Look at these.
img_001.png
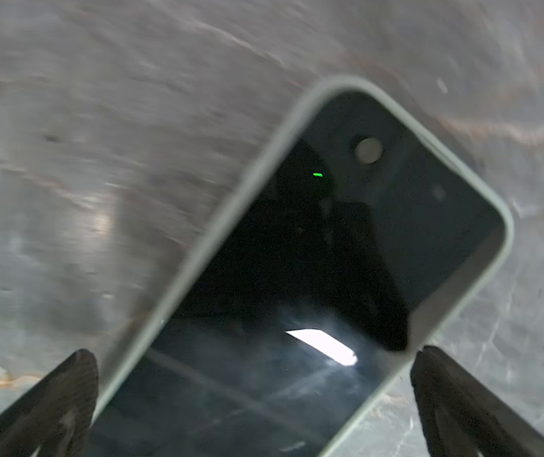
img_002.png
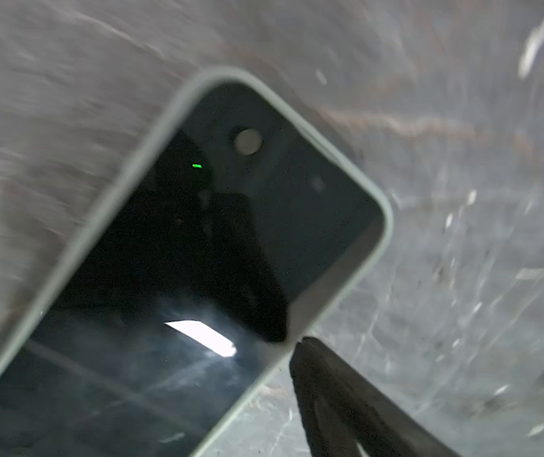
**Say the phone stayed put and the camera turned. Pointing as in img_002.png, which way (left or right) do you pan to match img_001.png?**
left

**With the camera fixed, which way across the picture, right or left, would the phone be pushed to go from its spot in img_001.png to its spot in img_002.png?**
left

